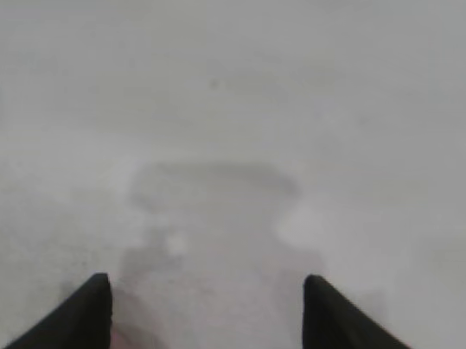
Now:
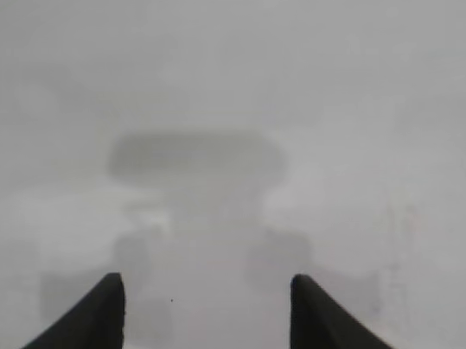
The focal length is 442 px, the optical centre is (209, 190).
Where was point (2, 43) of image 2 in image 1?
[323, 44]
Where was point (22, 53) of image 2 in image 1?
[339, 60]
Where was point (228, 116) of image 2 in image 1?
out of view
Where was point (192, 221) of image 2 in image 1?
[436, 271]
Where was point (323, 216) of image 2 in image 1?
out of view
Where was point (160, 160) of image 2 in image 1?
[428, 203]
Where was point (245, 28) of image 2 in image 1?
out of view
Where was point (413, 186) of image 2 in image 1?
out of view
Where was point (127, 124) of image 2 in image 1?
[410, 159]
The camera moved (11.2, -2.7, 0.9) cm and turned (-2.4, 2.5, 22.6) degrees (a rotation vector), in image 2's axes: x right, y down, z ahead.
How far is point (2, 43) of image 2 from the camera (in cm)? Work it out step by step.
Match in image 1: (323, 44)
Lens distortion: small
With the camera's turn undone = (323, 44) rotated by (2.4, -2.5, -22.6) degrees = (236, -5)
Parallax in x = 236 - 2 = 234 px
Pixels from centre = 236 - 209 = 27 px
Depth = (focal length * move right - pixels from centre * move ahead) / parallax = (442 * 11.2 - 27 * 0.9) / 234 = (4950.4 - 24.3) / 234 = 4926.1 / 234 = 21.1 cm
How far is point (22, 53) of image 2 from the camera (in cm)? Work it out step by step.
Match in image 1: (339, 60)
Lens distortion: small
With the camera's turn undone = (339, 60) rotated by (2.4, -2.5, -22.6) degrees = (257, 5)
Parallax in x = 257 - 22 = 235 px
Pixels from centre = 257 - 209 = 48 px
Depth = (focal length * move right - pixels from centre * move ahead) / parallax = (442 * 11.2 - 48 * 0.9) / 235 = (4950.4 - 43.2) / 235 = 4907.2 / 235 = 20.9 cm
